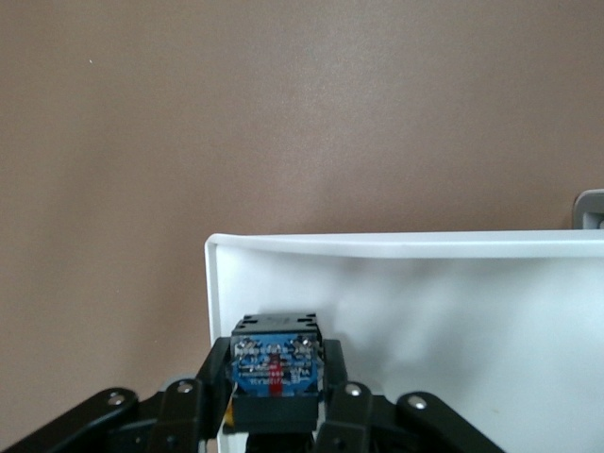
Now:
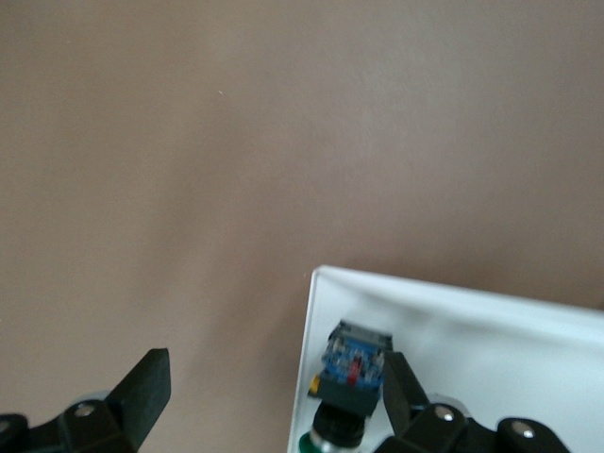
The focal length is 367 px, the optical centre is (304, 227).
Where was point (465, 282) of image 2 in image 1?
[409, 232]
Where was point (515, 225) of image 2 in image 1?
[452, 155]
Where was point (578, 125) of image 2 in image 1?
[500, 27]
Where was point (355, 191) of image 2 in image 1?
[266, 149]
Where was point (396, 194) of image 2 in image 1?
[313, 145]
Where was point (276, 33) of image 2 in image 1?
out of view
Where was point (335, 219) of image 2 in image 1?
[250, 186]
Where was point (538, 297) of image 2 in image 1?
[492, 234]
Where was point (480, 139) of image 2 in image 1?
[396, 63]
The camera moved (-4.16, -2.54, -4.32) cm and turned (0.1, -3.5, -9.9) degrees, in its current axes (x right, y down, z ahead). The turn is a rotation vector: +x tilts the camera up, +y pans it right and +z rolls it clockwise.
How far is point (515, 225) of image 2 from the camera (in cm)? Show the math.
In image 1: (452, 155)
Lens distortion: small
With the camera's turn undone = (452, 155) rotated by (-0.1, 3.5, 9.9) degrees = (489, 183)
Disparity in y = 183 - 225 = -42 px
Pixels from centre = 183 - 227 = -44 px
Depth = (focal length * move down - pixels from centre * move ahead) / disparity = (367 * (-2.54) - (-44) * (-4.32)) / (-42) = (-932.18 - 190.08) / (-42) = -1122.26 / (-42) = 26.7 cm
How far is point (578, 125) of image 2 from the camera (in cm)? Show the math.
In image 1: (500, 27)
Lens distortion: small
With the camera's turn undone = (500, 27) rotated by (-0.1, 3.5, 9.9) degrees = (563, 60)
Disparity in y = 60 - 125 = -65 px
Pixels from centre = 60 - 227 = -167 px
Depth = (focal length * move down - pixels from centre * move ahead) / disparity = (367 * (-2.54) - (-167) * (-4.32)) / (-65) = (-932.18 - 721.44) / (-65) = -1653.62 / (-65) = 25.4 cm
